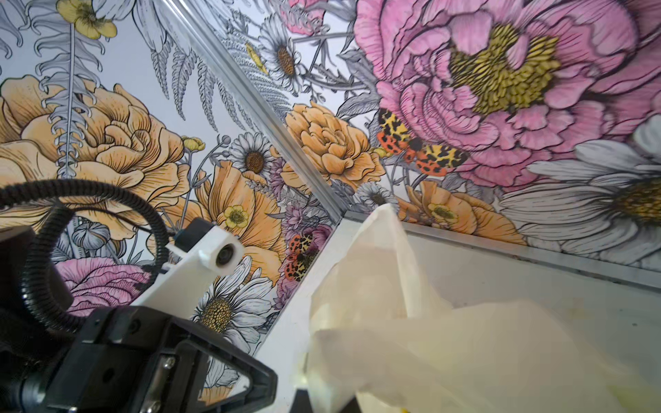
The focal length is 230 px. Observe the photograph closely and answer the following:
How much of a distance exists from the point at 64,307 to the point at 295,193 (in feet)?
1.860

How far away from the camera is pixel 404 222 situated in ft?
2.014

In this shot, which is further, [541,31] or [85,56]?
[85,56]

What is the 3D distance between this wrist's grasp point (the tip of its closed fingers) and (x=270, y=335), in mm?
608

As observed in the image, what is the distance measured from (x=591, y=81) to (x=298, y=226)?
2.045 feet

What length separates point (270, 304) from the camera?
705 mm

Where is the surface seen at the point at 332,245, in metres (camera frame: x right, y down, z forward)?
(0.025, 0.077, 0.702)

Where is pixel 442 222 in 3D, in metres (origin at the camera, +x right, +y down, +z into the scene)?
(0.269, 0.008, 0.523)

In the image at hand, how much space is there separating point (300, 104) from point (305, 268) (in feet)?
1.532

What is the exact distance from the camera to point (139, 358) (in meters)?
0.138

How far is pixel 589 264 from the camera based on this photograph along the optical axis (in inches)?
13.96

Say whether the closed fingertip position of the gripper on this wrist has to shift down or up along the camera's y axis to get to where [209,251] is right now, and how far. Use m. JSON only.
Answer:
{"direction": "up", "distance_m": 0.026}

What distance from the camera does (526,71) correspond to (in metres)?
0.237

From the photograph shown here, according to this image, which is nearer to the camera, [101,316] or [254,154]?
[101,316]

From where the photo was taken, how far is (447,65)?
0.907 ft

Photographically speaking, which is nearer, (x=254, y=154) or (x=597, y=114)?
(x=597, y=114)

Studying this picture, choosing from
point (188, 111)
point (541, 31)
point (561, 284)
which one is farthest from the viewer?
point (188, 111)

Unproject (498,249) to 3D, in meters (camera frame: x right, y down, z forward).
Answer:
(0.332, 0.053, 0.438)

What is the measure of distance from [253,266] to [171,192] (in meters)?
0.269

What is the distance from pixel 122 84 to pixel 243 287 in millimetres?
490

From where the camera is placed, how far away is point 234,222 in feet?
1.975

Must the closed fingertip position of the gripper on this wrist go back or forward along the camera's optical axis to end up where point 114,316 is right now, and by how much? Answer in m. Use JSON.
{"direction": "forward", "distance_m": 0.039}

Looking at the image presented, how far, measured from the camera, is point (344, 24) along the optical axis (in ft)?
1.027

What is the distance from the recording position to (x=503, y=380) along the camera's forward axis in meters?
0.217

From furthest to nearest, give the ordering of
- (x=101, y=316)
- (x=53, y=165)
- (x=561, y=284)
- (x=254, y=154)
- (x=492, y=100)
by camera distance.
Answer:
(x=254, y=154) → (x=53, y=165) → (x=561, y=284) → (x=492, y=100) → (x=101, y=316)

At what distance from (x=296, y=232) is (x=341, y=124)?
35.7cm

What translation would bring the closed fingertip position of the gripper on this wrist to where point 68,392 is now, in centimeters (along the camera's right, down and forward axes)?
(-12.4, 2.9, 1.8)
